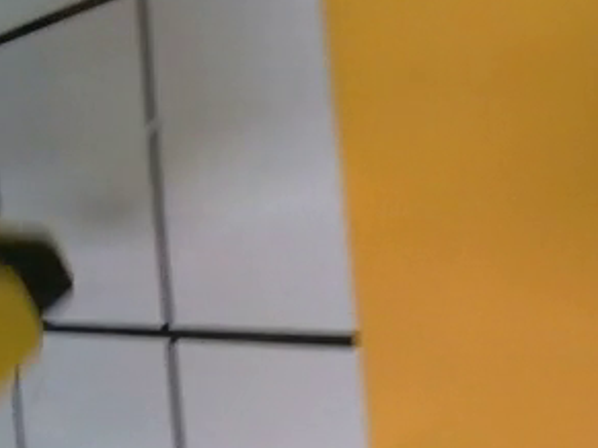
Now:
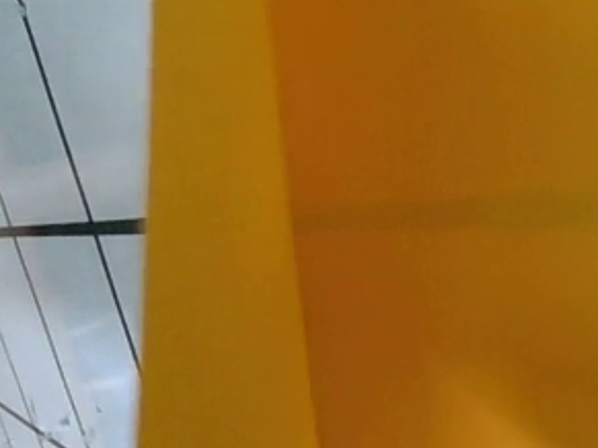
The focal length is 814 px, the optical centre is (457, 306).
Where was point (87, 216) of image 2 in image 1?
[163, 318]
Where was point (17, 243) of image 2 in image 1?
hidden
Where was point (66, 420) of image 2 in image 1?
out of view
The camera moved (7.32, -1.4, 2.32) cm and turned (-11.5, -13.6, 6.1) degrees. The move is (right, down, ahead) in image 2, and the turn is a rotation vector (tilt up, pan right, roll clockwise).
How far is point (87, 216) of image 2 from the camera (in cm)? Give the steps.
Same point in image 1: (163, 318)
Lens distortion: small
Corrected for the turn = (163, 318) rotated by (11.5, 13.6, -6.1) degrees = (360, 176)
Parallax in x = 360 − 87 = 273 px
Pixels from centre = 360 − 457 = -97 px
Depth = (focal length × move right − pixels from centre × move ahead) / parallax = (814 × 7.32 − (-97) × 2.32) / 273 = (5958.48 − (-225.04)) / 273 = 6183.52 / 273 = 22.7 cm
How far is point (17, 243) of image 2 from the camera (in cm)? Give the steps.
Same point in image 1: hidden, so can't triangulate
Estimated depth ≈ 30.0 cm
